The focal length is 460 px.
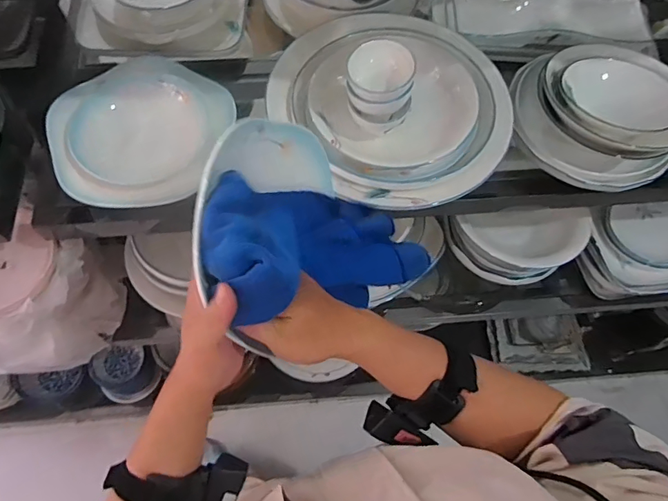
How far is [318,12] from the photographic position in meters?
0.806

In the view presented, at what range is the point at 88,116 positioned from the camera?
0.699 meters

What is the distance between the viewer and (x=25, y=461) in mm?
1441

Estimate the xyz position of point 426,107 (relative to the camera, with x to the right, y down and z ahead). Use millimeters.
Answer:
(139, -218, 701)

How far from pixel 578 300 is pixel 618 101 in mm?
548

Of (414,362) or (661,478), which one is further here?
(414,362)

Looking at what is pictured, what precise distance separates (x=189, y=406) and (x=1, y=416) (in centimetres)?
150.8

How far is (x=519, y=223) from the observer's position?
3.060 ft

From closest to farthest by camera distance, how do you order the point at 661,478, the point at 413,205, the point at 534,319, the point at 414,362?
the point at 661,478 → the point at 414,362 → the point at 413,205 → the point at 534,319

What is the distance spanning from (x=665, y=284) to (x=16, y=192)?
1.245m

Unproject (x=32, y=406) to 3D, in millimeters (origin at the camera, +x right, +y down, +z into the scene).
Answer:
(-958, 497, 1394)

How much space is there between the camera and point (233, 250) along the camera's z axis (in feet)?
1.106

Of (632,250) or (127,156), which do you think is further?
(632,250)

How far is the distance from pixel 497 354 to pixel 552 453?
3.854 feet

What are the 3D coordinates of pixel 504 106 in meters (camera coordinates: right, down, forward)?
(0.254, -0.215, 0.696)

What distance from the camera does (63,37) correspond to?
33.00 inches

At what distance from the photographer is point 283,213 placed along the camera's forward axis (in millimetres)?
413

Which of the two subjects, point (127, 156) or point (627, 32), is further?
point (627, 32)

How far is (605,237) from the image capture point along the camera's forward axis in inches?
40.35

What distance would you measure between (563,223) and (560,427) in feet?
2.056

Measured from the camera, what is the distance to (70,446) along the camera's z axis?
149.2 cm

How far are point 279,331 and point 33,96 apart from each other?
70.5cm

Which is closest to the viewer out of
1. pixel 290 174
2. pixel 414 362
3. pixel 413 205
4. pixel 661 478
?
pixel 661 478
